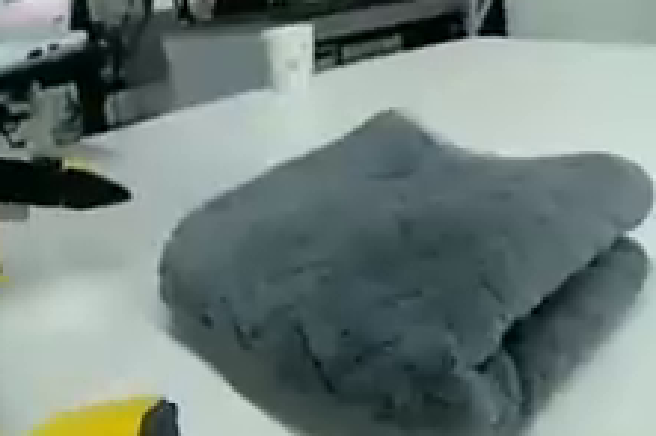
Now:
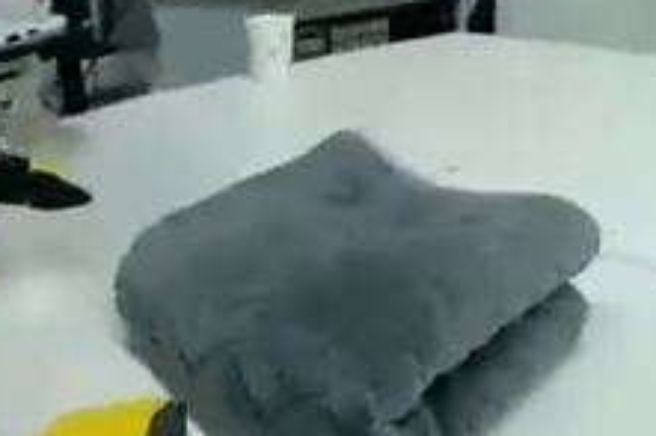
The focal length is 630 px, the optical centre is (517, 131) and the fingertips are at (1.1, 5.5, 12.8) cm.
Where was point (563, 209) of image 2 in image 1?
[616, 165]
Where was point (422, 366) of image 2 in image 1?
[501, 307]
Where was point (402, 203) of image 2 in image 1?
[449, 172]
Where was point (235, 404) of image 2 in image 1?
[293, 373]
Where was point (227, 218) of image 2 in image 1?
[270, 201]
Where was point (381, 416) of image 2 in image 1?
[463, 360]
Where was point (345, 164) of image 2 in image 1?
[388, 142]
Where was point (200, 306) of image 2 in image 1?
[254, 278]
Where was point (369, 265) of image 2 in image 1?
[430, 221]
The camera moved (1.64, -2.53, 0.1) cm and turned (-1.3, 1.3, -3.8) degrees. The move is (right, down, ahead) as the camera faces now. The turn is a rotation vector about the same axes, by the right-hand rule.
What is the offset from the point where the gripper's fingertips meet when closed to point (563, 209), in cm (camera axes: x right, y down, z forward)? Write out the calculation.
In image 1: (616, 165)
Lens distortion: small
Corrected for the turn = (616, 165) rotated by (1.3, -1.3, 3.8) degrees = (599, 157)
Parallax in y = 157 - 209 = -52 px
Pixels from centre = 157 - 131 = 26 px
Depth = (focal length * move down - pixels from centre * move ahead) / parallax = (630 * (-2.53) - 26 * 0.1) / (-52) = (-1593.9 - 2.6) / (-52) = -1596.5 / (-52) = 30.7 cm
Right of the camera = (x - centre x) * depth / focal length = (563 - 517) * 30.7 / 630 = 2.2 cm
Down from the camera = (y - centre y) * depth / focal length = (209 - 131) * 30.7 / 630 = 3.8 cm
Offset = (right, down, depth) - fingertips = (2.2, 3.8, 30.7) - (1.1, 5.5, 12.8) = (1.1, -1.7, 17.9) cm
Would closing now pinch that exact spot? no
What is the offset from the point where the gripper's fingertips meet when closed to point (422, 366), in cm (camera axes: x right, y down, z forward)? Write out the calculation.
In image 1: (501, 307)
Lens distortion: too large to triangulate
Depth ≈ 18.8 cm
Right of the camera ≈ -3.0 cm
Down from the camera ≈ 7.4 cm
Offset = (right, down, depth) - fingertips = (-3.0, 7.4, 18.8) - (1.1, 5.5, 12.8) = (-4.1, 1.9, 6.0) cm
Would closing now pinch that exact spot? no
